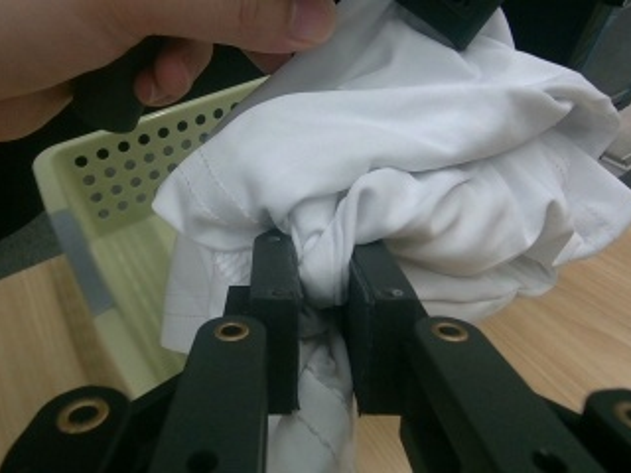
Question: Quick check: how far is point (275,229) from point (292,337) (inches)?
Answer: 1.4 in

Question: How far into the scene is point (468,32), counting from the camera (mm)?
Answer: 139 mm

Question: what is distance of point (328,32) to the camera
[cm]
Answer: 12.9 cm

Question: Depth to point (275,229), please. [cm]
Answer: 10.5 cm

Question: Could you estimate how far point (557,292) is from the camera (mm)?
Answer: 305 mm

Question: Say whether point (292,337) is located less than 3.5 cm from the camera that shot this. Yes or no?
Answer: no

